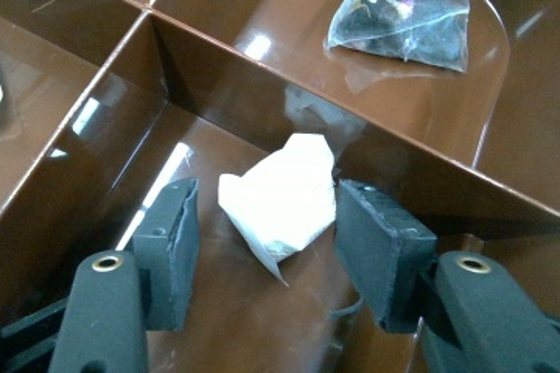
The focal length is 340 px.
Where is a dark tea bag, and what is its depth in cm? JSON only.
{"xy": [402, 27], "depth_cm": 13.2}
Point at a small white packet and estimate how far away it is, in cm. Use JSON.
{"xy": [282, 202], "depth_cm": 9.5}
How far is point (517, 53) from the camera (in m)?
0.146
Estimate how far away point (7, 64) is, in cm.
13.3
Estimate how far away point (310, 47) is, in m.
0.145
